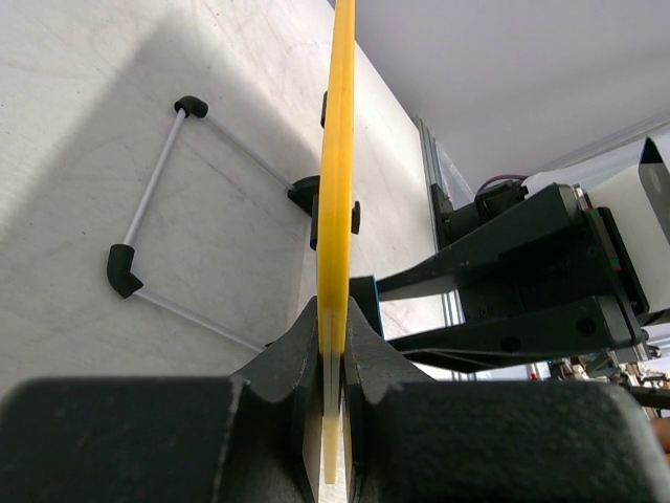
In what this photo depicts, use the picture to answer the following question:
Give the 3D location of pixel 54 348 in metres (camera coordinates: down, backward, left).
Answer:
(0.037, -0.167, 0.116)

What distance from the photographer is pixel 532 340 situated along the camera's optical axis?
0.18 metres

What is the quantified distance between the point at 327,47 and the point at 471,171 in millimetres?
518

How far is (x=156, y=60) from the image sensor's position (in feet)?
0.90

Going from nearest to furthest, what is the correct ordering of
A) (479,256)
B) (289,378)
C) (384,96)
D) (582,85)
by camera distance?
(289,378), (479,256), (384,96), (582,85)

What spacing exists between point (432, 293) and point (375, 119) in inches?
17.74

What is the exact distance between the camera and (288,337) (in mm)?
102

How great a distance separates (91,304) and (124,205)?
58mm

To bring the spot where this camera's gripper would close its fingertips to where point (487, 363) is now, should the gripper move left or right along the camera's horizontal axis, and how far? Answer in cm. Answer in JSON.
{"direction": "right", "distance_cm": 8.2}

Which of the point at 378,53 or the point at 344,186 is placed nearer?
the point at 344,186

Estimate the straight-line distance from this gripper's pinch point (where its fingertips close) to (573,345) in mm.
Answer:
106

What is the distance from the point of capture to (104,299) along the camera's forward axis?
0.19 meters

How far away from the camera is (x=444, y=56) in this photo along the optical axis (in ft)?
2.50

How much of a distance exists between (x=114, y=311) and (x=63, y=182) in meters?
0.07

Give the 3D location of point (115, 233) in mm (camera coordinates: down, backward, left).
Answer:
(-13, -206, 112)

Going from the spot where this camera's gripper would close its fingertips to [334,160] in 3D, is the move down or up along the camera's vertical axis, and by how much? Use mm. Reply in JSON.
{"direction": "up", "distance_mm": 38}

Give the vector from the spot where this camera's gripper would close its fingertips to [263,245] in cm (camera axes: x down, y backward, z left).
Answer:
(-2.6, -14.8, 5.2)

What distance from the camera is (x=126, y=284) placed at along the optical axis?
0.641 feet

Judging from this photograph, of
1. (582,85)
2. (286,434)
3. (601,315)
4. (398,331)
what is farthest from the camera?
(582,85)

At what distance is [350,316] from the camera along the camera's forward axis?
0.12 meters

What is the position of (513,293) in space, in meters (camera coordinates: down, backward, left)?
(0.019, -0.218, -0.093)

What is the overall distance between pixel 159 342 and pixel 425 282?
0.453ft

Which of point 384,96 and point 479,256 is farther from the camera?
point 384,96

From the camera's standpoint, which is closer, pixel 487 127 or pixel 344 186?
pixel 344 186

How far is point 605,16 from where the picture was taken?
69.2 centimetres

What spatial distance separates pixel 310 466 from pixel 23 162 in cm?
19.2

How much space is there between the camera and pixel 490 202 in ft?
2.01
